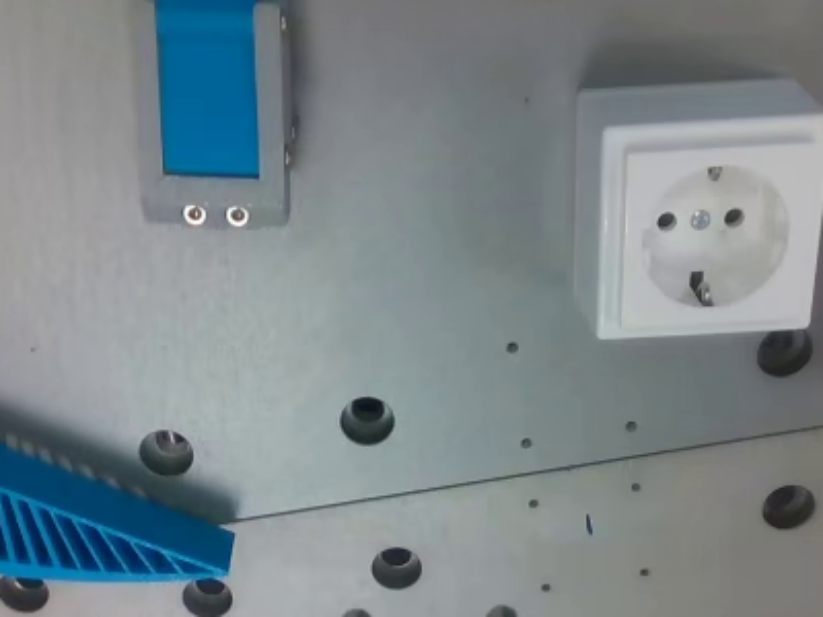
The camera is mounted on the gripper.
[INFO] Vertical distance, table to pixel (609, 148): 2 in.
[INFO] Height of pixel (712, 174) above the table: 2 in.
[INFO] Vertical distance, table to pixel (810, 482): 0 in.
